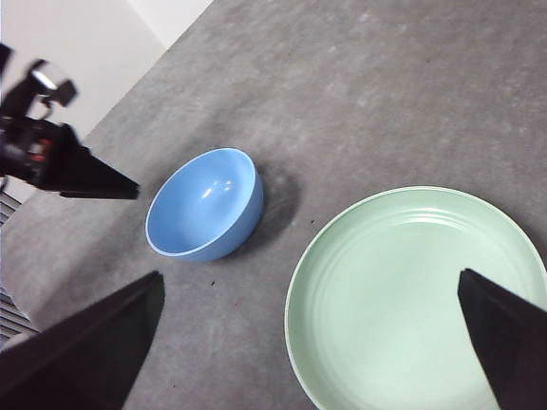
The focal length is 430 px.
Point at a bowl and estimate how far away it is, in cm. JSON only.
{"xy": [205, 202], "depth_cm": 50.5}
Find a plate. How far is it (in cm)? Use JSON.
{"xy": [418, 296], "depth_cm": 34.1}
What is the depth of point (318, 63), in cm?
60.1
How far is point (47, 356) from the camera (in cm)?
7.8
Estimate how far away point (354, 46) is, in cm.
58.7
